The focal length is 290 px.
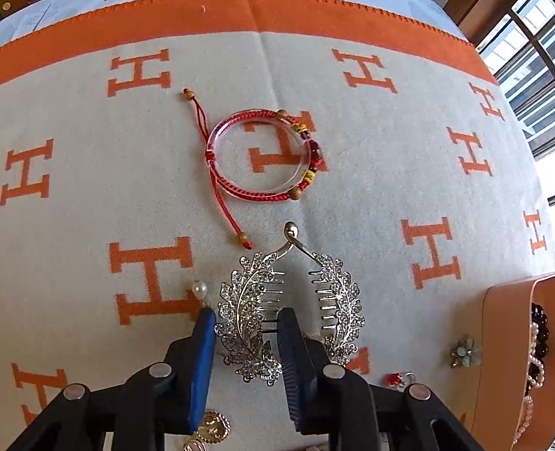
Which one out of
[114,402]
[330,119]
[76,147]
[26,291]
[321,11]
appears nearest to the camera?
[114,402]

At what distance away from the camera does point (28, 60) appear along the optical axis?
15.4 centimetres

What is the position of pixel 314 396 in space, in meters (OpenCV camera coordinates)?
(0.012, 0.048, 0.071)

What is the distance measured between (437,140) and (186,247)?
20.3 centimetres

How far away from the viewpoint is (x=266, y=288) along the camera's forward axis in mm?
142

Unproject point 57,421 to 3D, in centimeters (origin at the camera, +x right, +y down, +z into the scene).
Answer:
(-5.6, 5.1, 4.5)

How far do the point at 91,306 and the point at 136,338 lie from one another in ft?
0.102

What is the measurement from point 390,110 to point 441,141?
0.051m

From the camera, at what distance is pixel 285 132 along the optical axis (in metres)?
0.171

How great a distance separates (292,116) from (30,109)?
0.651 feet

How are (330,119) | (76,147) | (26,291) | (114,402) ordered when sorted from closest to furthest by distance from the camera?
1. (114,402)
2. (26,291)
3. (76,147)
4. (330,119)

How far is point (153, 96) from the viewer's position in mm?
162

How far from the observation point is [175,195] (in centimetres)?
14.9

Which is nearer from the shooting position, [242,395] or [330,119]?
[242,395]

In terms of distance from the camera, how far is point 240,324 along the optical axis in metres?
0.132

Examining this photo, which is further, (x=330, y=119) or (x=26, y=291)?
(x=330, y=119)

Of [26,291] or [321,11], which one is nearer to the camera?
[26,291]

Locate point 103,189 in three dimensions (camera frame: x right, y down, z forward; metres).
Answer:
(-0.099, -0.022, 0.141)

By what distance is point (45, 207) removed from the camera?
13.1 cm

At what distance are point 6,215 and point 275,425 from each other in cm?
21.2

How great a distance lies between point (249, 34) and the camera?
19.2 centimetres

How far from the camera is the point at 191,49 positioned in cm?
17.8

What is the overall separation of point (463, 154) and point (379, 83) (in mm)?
92
